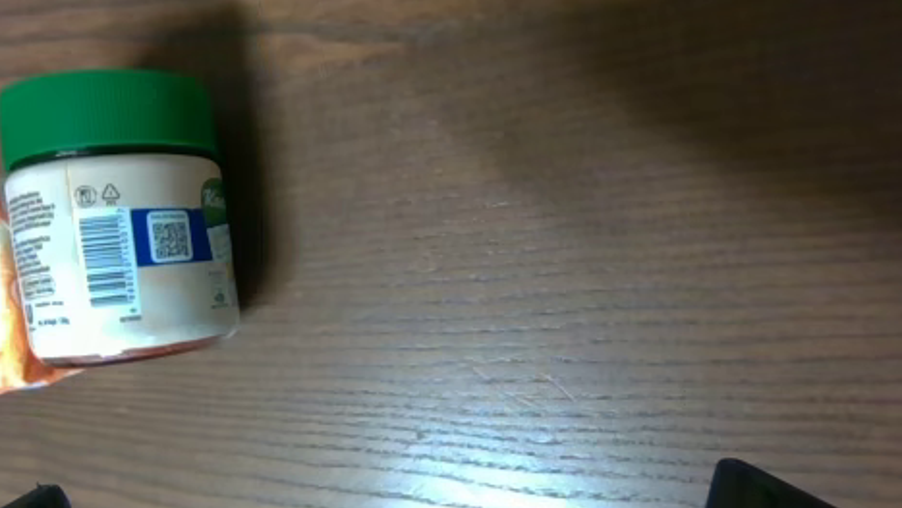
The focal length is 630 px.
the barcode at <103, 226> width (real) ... 13 mm
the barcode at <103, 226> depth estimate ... 177 mm
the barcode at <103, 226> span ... 26 mm
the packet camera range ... 211 mm
